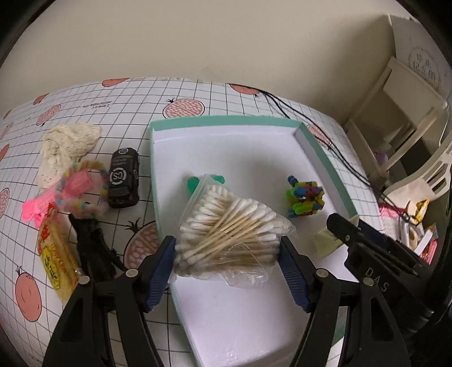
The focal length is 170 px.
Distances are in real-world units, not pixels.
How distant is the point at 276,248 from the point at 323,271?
1.53 inches

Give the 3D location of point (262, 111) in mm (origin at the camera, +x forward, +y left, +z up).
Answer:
(285, -68, 149)

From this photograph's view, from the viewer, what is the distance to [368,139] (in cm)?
43.5

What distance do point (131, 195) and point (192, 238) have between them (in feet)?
0.259

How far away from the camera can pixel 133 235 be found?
0.473 feet

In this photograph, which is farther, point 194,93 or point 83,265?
point 194,93

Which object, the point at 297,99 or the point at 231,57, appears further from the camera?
the point at 297,99

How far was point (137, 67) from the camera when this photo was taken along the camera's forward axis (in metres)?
0.276

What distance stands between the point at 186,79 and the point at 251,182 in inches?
10.35

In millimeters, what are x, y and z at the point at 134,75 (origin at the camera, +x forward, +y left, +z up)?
(288, 207, 273)

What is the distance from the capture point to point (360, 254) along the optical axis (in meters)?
0.083

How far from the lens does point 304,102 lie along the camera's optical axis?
1.266ft

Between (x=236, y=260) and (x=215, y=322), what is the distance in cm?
7.2

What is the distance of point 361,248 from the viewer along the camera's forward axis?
0.083 m

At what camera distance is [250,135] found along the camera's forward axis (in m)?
0.238

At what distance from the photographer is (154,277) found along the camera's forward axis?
7.3 centimetres

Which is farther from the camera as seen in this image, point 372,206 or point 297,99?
point 297,99
